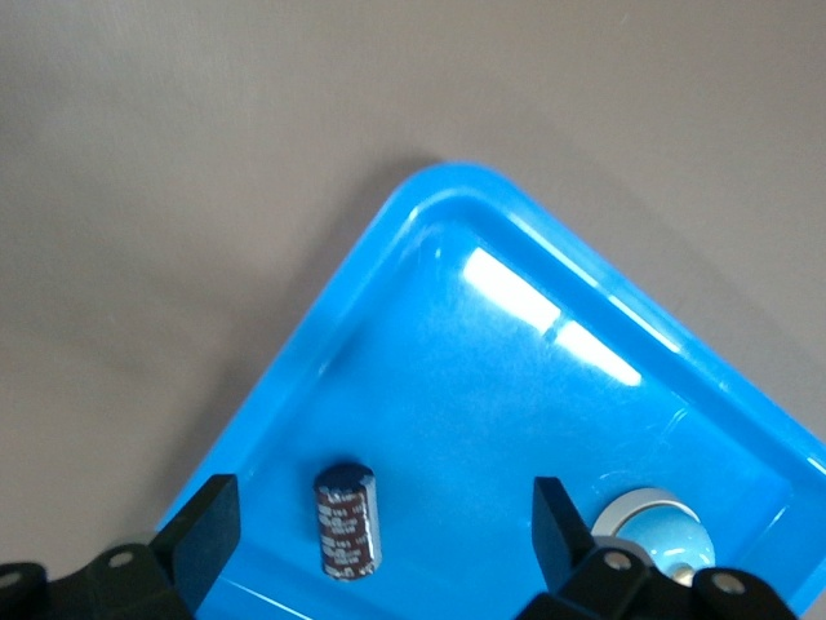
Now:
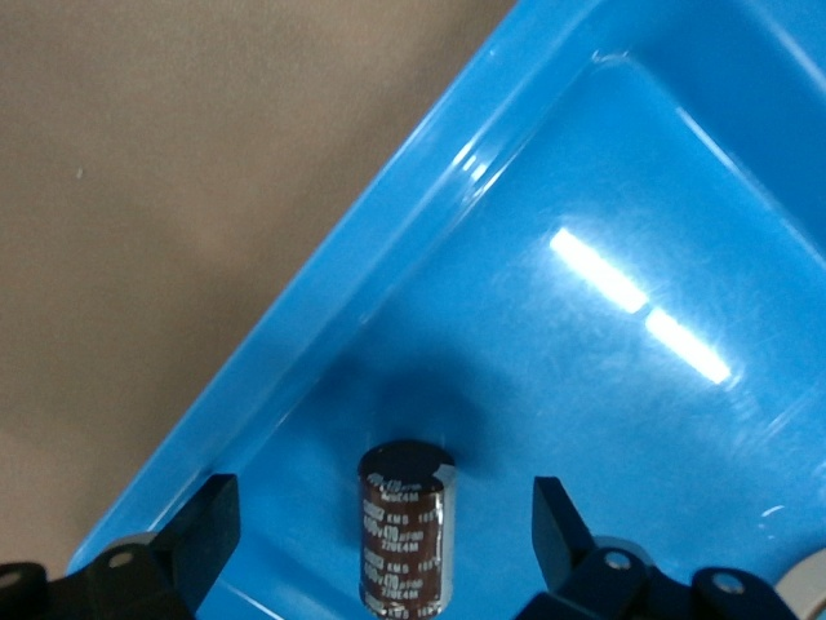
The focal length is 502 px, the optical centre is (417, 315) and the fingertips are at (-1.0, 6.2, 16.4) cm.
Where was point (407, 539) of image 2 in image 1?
[347, 524]
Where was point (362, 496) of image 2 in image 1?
[316, 502]
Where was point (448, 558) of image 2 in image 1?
[376, 534]
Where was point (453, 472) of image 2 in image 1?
[371, 479]
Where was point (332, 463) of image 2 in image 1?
[297, 485]
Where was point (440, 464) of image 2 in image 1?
[363, 475]
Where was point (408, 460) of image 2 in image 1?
[343, 475]
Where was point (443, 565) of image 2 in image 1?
[372, 539]
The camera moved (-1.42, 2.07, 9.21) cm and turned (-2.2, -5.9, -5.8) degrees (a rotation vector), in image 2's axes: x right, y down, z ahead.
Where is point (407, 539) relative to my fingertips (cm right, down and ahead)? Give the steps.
Match in image 1: (347, 524)
Lens distortion: small
Without the rotation = (347, 524) rotated by (2.2, 5.9, 5.8) degrees = (380, 494)
Shift in y = 494 - 539 = -45 px
Pixels from centre = 494 - 315 = 179 px
Depth = (focal length × move down - pixels from centre × move ahead) / shift = (502 × 2.07 - 179 × 9.21) / (-45) = (1039.14 - 1648.59) / (-45) = -609.45 / (-45) = 13.5 cm
Right of the camera = (x - centre x) × depth / focal length = (407 - 417) × 13.5 / 502 = -0.3 cm
Down from the camera = (y - centre y) × depth / focal length = (539 - 315) × 13.5 / 502 = 6.0 cm
From the fingertips = (right, down, depth) - fingertips = (-0.3, 6.0, 13.5) - (-1.0, 6.2, 16.4) = (0.7, -0.2, -2.9) cm
Between the fingers? maybe
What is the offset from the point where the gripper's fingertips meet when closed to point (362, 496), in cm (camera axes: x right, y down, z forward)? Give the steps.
Match in image 1: (316, 502)
Lens distortion: small
Without the rotation = (316, 502) rotated by (2.2, 5.9, 5.8) degrees = (353, 469)
Shift in y = 469 - 496 = -27 px
Pixels from centre = 469 - 315 = 154 px
Depth = (focal length × move down - pixels from centre × move ahead) / shift = (502 × 2.07 - 154 × 9.21) / (-27) = (1039.14 - 1418.34) / (-27) = -379.2 / (-27) = 14.0 cm
Right of the camera = (x - centre x) × depth / focal length = (362 - 417) × 14.0 / 502 = -1.5 cm
Down from the camera = (y - centre y) × depth / focal length = (496 - 315) × 14.0 / 502 = 5.0 cm
From the fingertips = (right, down, depth) - fingertips = (-1.5, 5.0, 14.0) - (-1.0, 6.2, 16.4) = (-0.5, -1.2, -2.4) cm
Between the fingers? maybe
